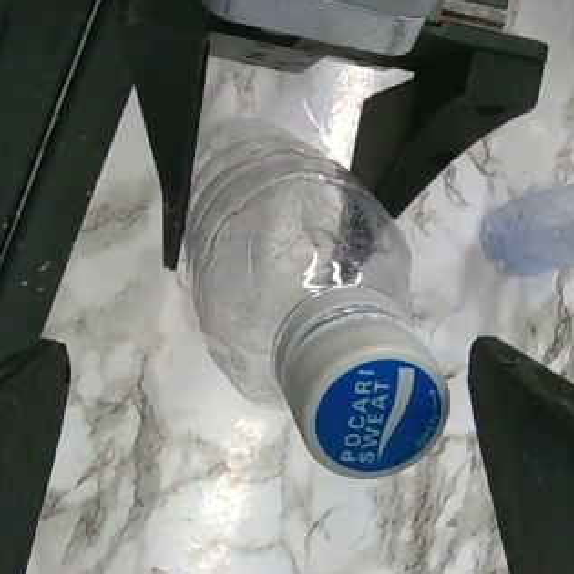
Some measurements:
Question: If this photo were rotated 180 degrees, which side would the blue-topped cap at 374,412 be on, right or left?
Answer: left

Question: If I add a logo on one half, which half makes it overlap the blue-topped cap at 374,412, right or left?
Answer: right

